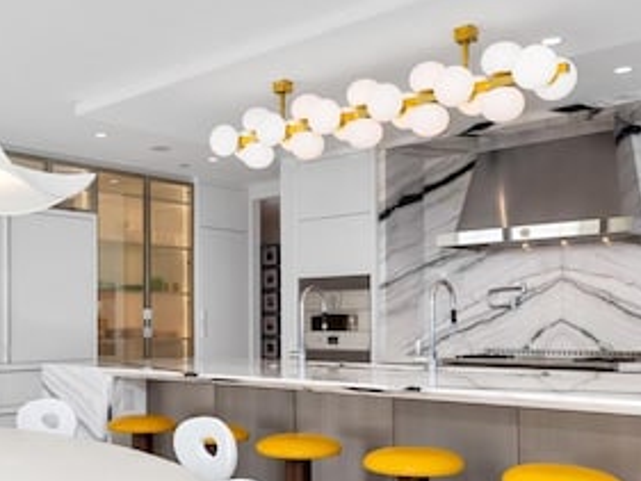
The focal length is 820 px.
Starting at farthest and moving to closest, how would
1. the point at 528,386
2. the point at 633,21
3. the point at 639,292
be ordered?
the point at 639,292
the point at 633,21
the point at 528,386

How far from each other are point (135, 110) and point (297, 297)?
2.08 meters

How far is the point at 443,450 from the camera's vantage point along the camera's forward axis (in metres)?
3.31

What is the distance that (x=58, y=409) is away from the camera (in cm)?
322

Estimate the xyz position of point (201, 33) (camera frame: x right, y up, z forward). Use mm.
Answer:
(-561, 954, 3874)

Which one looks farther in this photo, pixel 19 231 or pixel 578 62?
pixel 19 231

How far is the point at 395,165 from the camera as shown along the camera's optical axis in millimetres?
6013

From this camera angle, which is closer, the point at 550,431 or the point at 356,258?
the point at 550,431

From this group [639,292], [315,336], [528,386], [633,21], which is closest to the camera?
[528,386]

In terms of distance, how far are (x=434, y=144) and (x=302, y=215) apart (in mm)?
1090

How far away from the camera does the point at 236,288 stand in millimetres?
7591

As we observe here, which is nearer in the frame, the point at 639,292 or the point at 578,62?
the point at 578,62

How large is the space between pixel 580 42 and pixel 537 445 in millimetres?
1857

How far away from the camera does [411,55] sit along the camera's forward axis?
4.05 metres

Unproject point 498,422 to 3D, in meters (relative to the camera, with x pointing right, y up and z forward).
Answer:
(0.69, -0.72, 3.27)

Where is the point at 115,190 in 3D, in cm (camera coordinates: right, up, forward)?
(-173, 42, 680)

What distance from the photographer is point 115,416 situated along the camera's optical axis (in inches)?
171

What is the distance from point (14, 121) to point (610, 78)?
360cm

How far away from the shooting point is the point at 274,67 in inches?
163

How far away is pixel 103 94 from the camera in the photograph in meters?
4.81

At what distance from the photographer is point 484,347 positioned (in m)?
5.94

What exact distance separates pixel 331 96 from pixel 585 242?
6.70ft

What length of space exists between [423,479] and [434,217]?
327 centimetres
